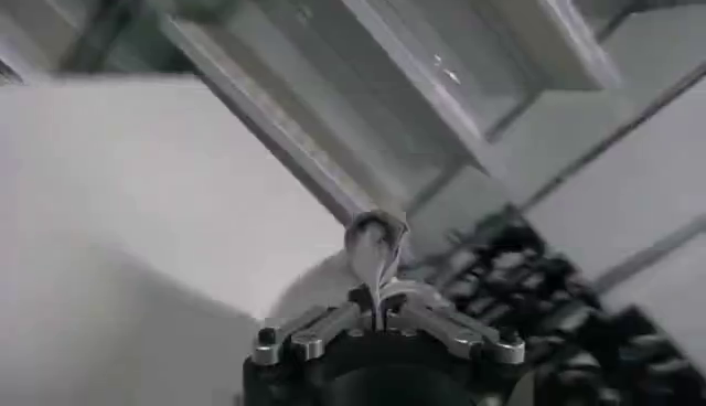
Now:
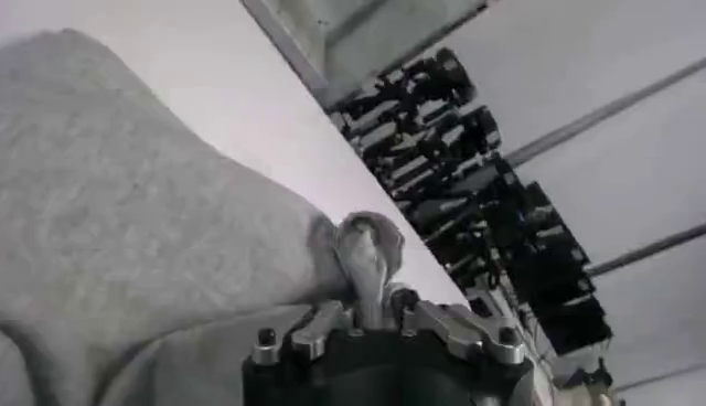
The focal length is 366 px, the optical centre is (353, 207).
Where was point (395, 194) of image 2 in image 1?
hidden
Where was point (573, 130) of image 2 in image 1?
[660, 250]
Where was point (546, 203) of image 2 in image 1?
[654, 330]
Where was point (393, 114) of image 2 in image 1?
[470, 270]
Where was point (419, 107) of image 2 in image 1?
[495, 260]
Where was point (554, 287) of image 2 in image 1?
out of view
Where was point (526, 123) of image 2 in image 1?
[606, 248]
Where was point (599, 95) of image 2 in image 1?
[679, 214]
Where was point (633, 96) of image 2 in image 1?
out of view
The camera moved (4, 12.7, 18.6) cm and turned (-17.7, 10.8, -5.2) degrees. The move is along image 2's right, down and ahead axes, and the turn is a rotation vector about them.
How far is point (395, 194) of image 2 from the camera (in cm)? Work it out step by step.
Match in image 1: hidden, so can't triangulate
Depth by eye ≈ 143.0 cm
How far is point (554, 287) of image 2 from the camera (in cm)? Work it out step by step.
Match in image 1: out of view, so can't triangulate
Depth by eye ≈ 184.6 cm
